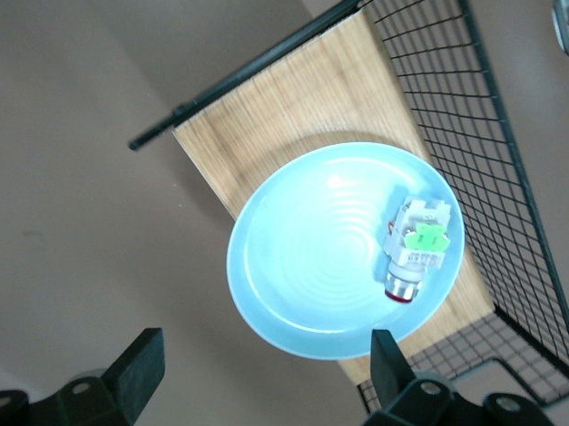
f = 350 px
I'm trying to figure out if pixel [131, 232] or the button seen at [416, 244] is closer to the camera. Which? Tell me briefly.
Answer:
Pretty sure it's the button seen at [416, 244].
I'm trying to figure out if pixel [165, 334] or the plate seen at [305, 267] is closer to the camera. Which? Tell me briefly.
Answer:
Pretty sure it's the plate seen at [305, 267].
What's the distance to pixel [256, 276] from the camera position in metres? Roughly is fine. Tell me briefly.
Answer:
Estimated at 0.28 m.
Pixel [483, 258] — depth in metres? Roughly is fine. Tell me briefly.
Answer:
Pixel [483, 258] sits about 0.29 m away.
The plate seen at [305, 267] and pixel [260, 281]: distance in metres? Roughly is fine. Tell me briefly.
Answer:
Approximately 0.04 m.
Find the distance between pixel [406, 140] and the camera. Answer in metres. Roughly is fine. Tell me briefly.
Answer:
Depth: 0.26 m.
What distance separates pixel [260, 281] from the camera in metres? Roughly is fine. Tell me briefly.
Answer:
It's 0.29 m away.
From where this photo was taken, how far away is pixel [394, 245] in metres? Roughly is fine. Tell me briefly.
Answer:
It's about 0.27 m away.
